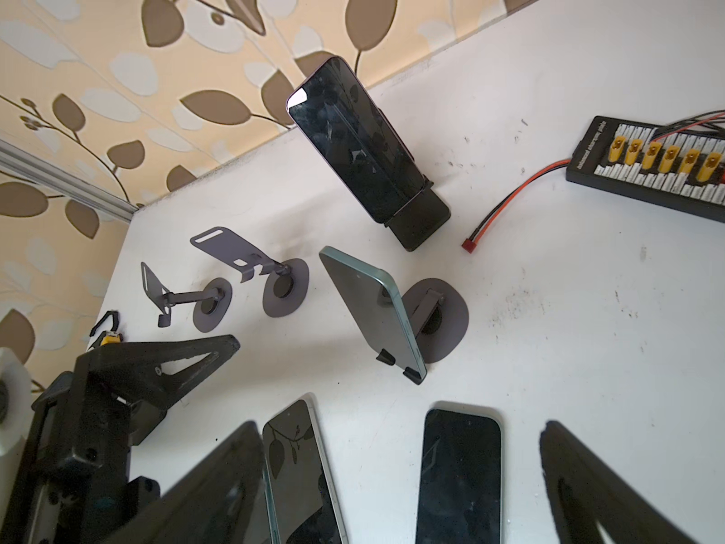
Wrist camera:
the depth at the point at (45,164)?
Roughly 74.0 cm.

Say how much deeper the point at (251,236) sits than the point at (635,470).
Roughly 34.8 cm.

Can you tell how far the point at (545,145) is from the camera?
Roughly 32.1 cm.

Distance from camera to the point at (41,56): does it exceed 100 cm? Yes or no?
No.

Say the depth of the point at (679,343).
Roughly 20.9 cm.

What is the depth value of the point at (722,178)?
Roughly 21.1 cm.

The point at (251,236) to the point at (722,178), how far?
Roughly 58.9 cm.

